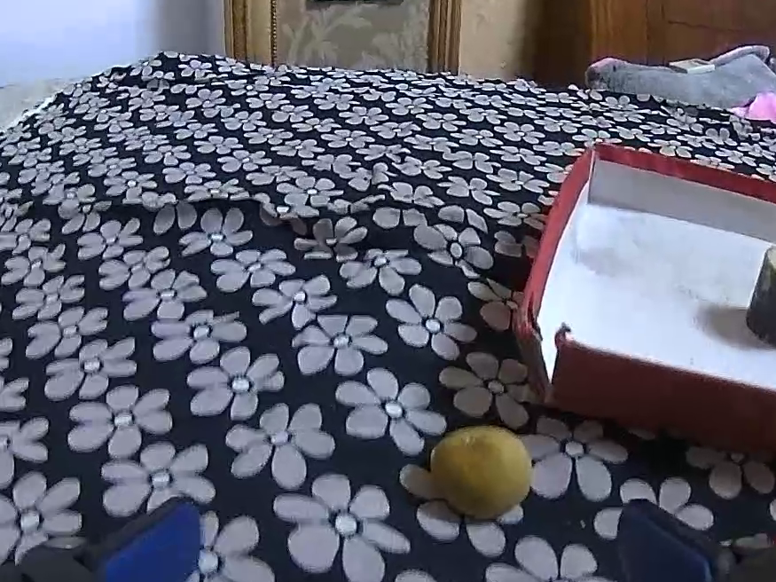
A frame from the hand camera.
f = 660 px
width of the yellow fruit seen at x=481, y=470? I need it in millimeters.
30 mm
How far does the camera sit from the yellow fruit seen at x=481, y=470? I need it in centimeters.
18.0 cm
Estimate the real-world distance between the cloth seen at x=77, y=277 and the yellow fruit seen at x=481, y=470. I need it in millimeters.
217 mm
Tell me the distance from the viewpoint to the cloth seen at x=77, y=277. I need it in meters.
0.285 m
